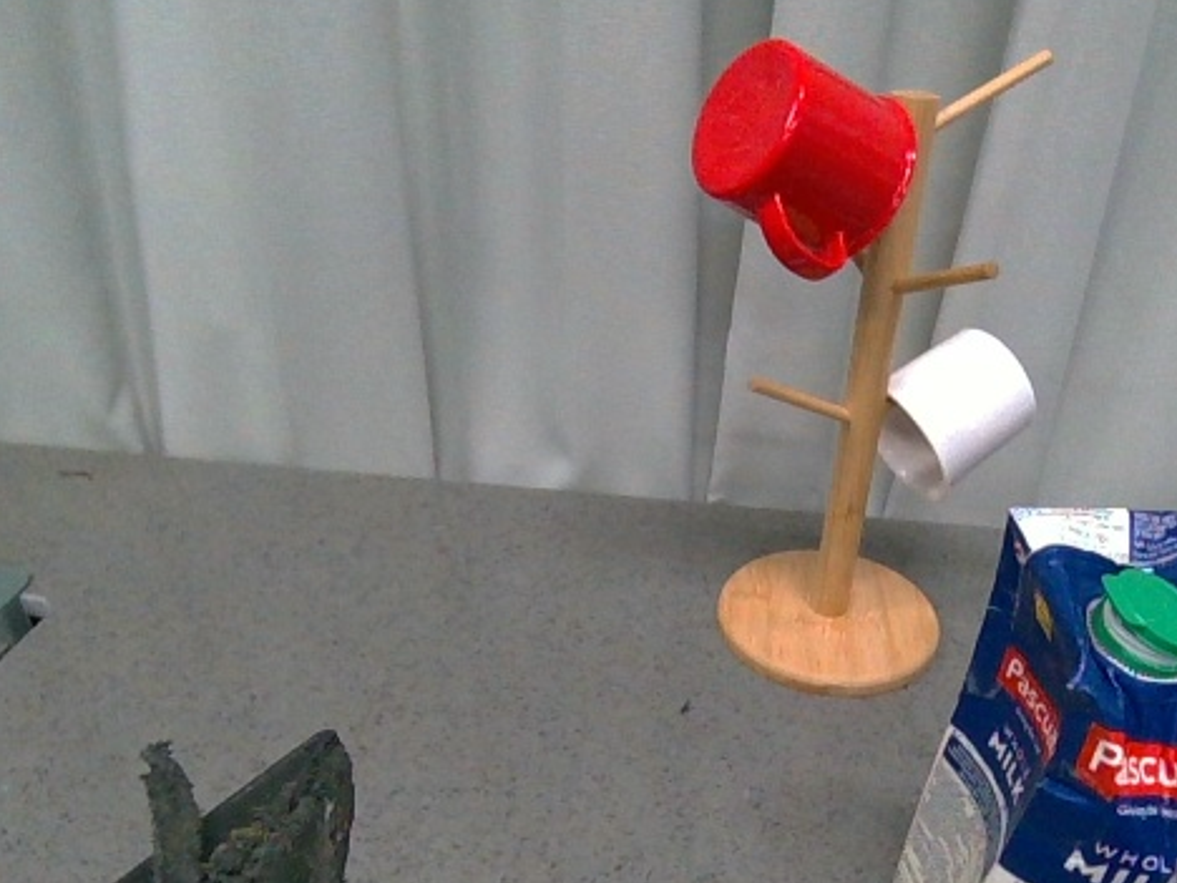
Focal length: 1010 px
**Question:** Is the red cup thinner than 5 centimetres in width?
**Answer:** no

**Question:** To reach where the wooden mug tree sits, must the red cup move closer to the camera or farther from the camera?
**Answer:** farther

**Question:** Left or right: in which direction does the wooden mug tree need to move to be horizontally centred, with the camera kept still?
**Answer:** left

**Question:** To reach the red cup, which vertical direction in the picture must the wooden mug tree travel?
**Answer:** up

